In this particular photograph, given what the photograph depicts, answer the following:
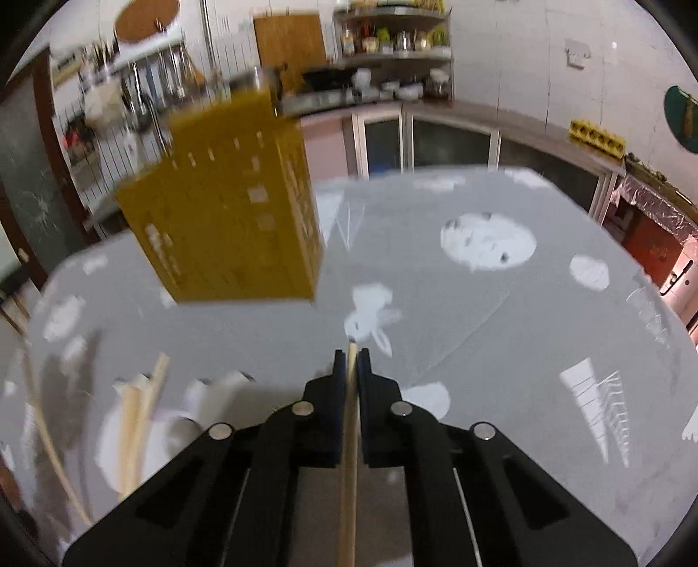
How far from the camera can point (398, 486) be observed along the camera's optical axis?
4.41 inches

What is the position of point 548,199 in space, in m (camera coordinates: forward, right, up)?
(0.307, 0.297, 0.130)

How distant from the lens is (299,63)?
1.162 meters

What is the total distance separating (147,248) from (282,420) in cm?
20.7

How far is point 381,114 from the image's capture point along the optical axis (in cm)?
111.6

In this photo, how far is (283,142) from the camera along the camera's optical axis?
14.4cm

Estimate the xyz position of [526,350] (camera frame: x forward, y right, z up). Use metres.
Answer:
(0.158, 0.126, -0.045)

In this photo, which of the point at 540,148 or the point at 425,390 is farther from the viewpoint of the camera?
the point at 540,148

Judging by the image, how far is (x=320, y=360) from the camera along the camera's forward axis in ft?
0.575

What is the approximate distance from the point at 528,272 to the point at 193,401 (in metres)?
0.298

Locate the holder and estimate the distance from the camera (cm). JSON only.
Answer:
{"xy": [227, 217], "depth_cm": 16.7}

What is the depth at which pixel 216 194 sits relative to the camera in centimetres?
15.5

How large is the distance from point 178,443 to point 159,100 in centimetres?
144.9

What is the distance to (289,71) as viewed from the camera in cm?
116.2

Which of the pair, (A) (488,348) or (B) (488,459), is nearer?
(B) (488,459)

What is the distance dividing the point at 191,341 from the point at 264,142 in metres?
0.165

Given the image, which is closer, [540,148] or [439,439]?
[439,439]

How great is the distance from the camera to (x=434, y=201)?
305 millimetres
